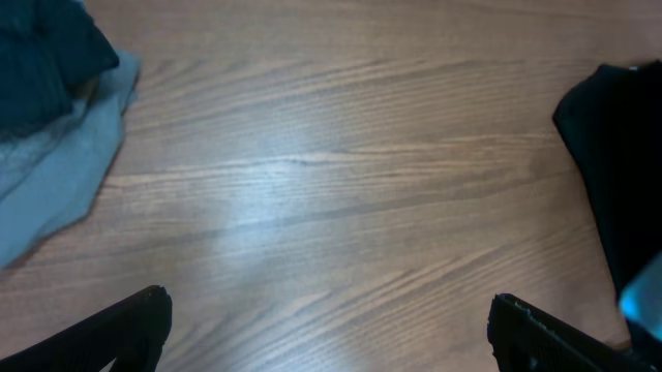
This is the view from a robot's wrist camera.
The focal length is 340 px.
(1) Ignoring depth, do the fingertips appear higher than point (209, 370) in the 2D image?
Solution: yes
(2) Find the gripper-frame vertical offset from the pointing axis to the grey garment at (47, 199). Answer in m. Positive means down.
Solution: 0.056
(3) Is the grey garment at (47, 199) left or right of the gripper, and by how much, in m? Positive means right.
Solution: -0.231
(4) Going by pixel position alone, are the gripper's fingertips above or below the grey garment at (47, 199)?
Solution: below
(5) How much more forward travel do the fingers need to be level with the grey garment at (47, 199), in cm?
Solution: 16.6
